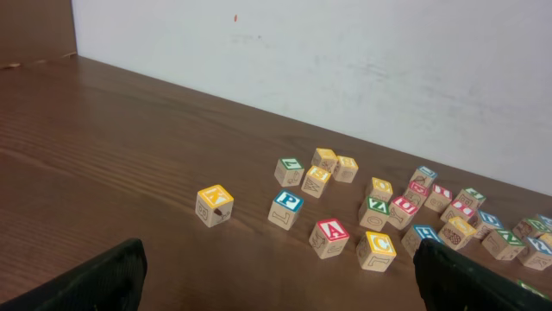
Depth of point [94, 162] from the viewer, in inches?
13.9

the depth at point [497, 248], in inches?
15.1

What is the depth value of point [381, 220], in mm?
365

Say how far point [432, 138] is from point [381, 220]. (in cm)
32.8

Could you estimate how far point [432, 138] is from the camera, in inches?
23.5

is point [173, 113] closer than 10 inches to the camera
No

